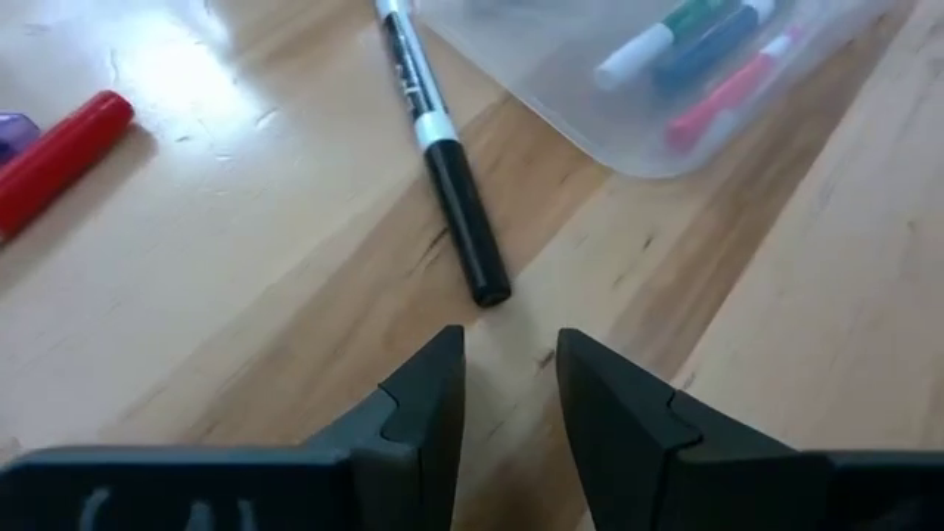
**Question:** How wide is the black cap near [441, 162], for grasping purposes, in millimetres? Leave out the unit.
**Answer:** 11

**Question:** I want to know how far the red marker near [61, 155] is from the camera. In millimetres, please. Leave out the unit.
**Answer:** 128

